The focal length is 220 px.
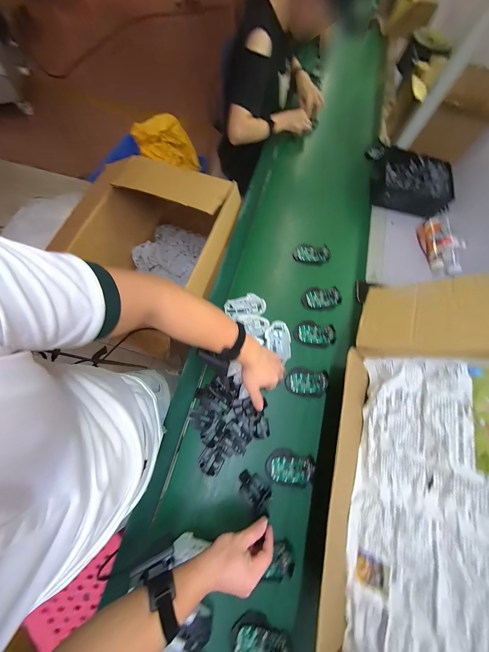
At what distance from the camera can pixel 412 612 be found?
32.8 cm

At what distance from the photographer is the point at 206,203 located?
650 mm

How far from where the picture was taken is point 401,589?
1.138ft

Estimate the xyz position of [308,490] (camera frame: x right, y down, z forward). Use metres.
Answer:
(0.147, 0.376, 0.499)

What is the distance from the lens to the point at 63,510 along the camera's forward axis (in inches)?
8.37

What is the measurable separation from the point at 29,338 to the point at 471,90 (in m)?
1.21

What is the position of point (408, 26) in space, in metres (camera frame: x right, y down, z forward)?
(0.763, -1.389, 1.027)

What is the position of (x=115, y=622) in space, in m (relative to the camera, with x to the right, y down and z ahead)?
(-0.169, 0.388, 0.282)

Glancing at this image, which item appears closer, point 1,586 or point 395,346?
point 1,586

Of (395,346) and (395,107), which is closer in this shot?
(395,346)

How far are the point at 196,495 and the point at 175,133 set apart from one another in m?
1.70

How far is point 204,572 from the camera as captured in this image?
0.34 meters

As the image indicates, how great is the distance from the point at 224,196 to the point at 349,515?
0.85 meters

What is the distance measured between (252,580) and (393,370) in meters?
0.46

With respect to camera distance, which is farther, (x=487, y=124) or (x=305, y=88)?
(x=305, y=88)

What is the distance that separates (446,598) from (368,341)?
39.2 centimetres

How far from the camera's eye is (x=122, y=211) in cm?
72.0

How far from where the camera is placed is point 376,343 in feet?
1.46

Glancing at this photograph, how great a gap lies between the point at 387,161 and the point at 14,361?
108.2cm

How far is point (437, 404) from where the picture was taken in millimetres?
402

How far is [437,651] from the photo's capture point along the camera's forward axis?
0.30 metres

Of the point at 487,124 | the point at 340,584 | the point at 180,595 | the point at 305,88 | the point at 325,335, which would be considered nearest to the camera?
the point at 180,595

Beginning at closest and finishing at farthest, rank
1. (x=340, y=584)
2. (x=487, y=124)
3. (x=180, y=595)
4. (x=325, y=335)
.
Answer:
(x=180, y=595) → (x=340, y=584) → (x=325, y=335) → (x=487, y=124)
